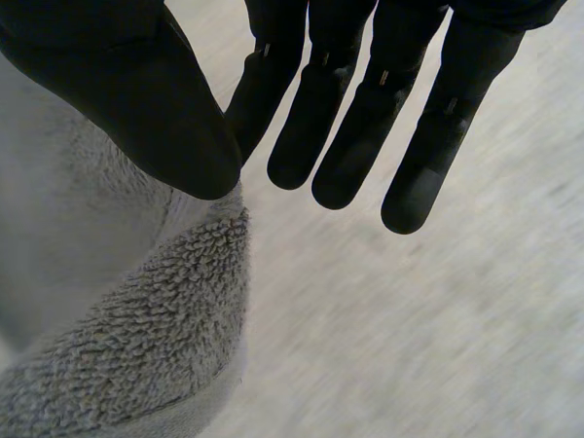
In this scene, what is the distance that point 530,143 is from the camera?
0.623 metres

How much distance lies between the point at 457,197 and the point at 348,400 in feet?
1.109

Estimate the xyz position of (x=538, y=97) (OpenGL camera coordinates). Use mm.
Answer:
(410, 202, -641)

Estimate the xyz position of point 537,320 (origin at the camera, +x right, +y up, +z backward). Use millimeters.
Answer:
(355, -147, -555)

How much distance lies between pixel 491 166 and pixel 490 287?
190 mm

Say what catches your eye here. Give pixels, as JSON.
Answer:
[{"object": "towel", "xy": [102, 330]}]

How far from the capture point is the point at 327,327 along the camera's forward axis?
525 millimetres

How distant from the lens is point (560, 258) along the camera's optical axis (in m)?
0.582

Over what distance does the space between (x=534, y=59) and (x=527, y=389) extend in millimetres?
527

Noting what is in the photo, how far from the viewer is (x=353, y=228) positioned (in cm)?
56.4

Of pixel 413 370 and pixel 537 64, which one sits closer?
pixel 413 370

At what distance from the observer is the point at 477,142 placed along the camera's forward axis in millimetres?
614

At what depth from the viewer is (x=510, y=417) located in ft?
1.702

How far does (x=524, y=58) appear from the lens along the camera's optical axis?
2.132 ft

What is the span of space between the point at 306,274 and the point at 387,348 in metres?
0.150

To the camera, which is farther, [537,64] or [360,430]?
[537,64]

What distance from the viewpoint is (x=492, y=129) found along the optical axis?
0.621m
